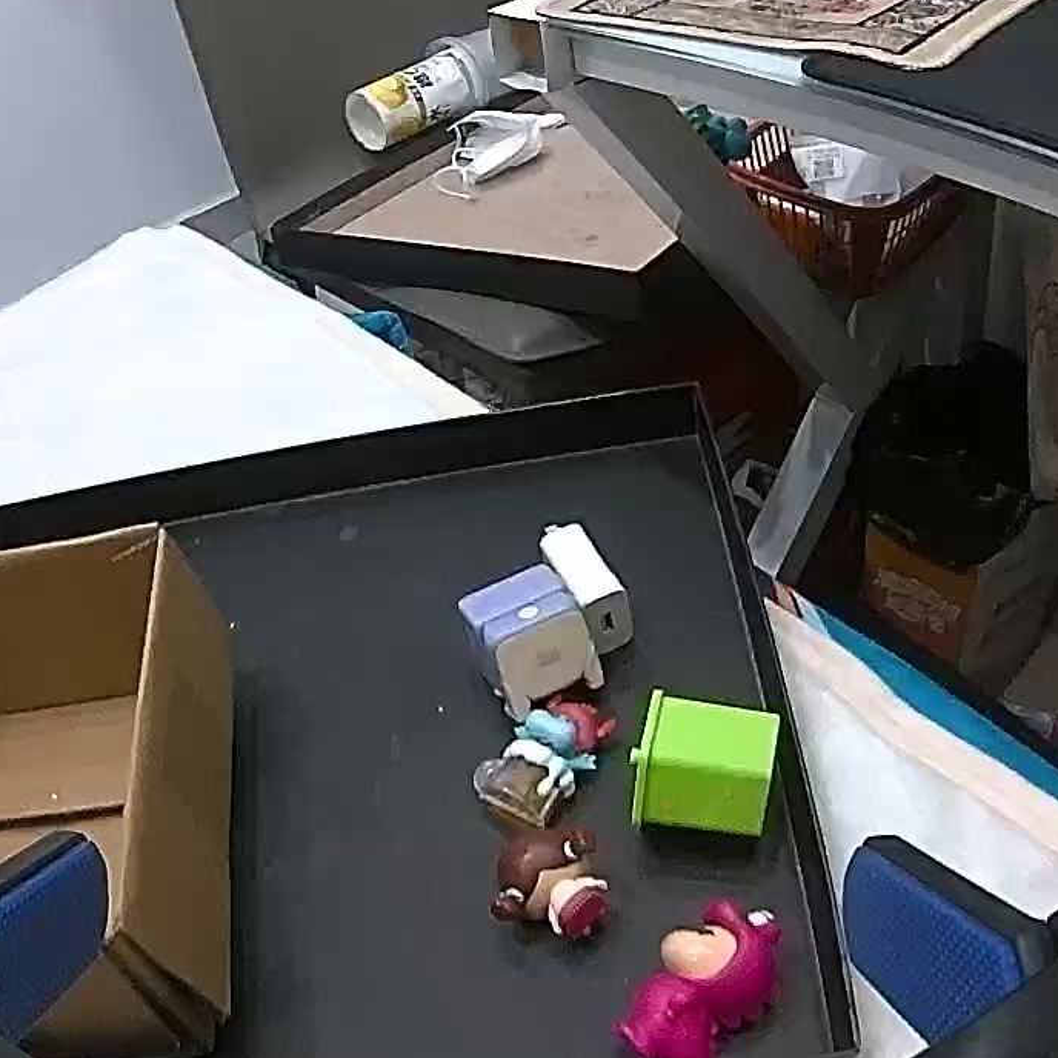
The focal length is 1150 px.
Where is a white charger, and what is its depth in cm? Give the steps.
Location: (588, 582)
Edges: (556, 526), (626, 646)
Span in pixels = sqrt((626 - 556)^2 + (646 - 526)^2) = 139 px
True span ≈ 6.2 cm
Distance from the camera = focal length * true span / span in pixels = 1150 * 6.2 / 139 = 51.3 cm
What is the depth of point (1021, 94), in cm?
36.6
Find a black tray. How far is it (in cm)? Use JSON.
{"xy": [377, 520], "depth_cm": 60.3}
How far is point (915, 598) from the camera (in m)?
0.91
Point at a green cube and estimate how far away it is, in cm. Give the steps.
Location: (708, 765)
Edges: (629, 757), (774, 777)
Span in pixels = sqrt((774 - 629)^2 + (777 - 757)^2) = 146 px
True span ≈ 5.4 cm
Distance from the camera = focal length * true span / span in pixels = 1150 * 5.4 / 146 = 42.5 cm
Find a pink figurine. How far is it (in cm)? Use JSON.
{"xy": [708, 984], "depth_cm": 36.6}
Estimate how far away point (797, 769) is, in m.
0.42
